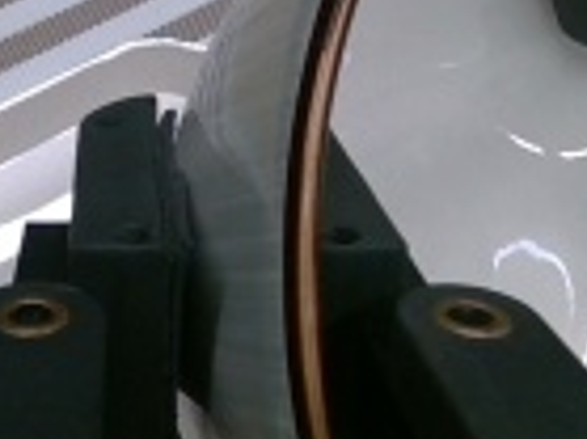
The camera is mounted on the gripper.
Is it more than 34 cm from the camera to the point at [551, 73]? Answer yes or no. No.
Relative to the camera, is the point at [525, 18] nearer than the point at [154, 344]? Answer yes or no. No.
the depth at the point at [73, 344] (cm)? 6.6
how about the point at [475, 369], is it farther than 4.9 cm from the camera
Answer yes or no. Yes.
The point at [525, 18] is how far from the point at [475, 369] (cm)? 8.0
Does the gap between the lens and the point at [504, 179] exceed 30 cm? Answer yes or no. No.
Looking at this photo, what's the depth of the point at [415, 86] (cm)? 13.6
